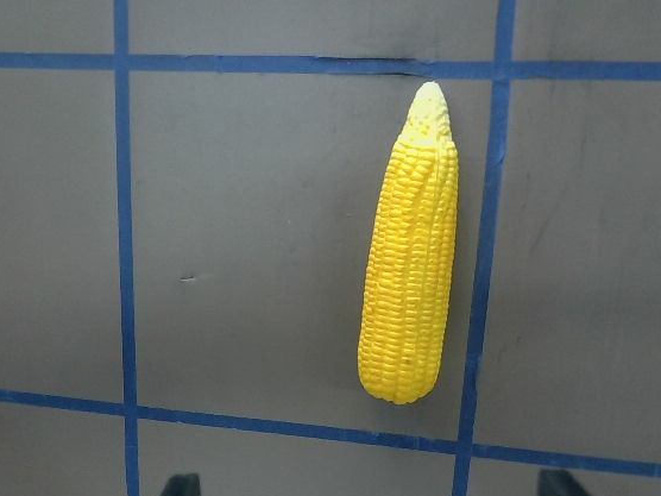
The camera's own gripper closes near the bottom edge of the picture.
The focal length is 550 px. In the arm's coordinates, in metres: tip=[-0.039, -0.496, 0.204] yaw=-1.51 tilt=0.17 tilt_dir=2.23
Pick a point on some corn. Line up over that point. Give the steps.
Corn: at (404, 315)
Where the gripper would land: (382, 332)
Offset right in the picture ≈ 0.013 m
Offset up in the picture ≈ 0.011 m
Picture right, in the arm's axes = (cos(yaw), sin(yaw)) = (cos(-1.51), sin(-1.51)) = (0.061, -0.998)
Picture up, in the arm's axes = (-sin(yaw), cos(yaw)) = (0.998, 0.061)
Move = offset right · picture right + offset up · picture up = 0.013 · (0.061, -0.998) + 0.011 · (0.998, 0.061) = (0.012, -0.012) m
Target = tip + move = (-0.039, -0.496) + (0.012, -0.012) = (-0.027, -0.508) m
Length of the move = √(0.012² + (-0.012)²) = 0.017 m
Lined up before moving (within 0.02 m)? 0.017 < 0.02, so yes
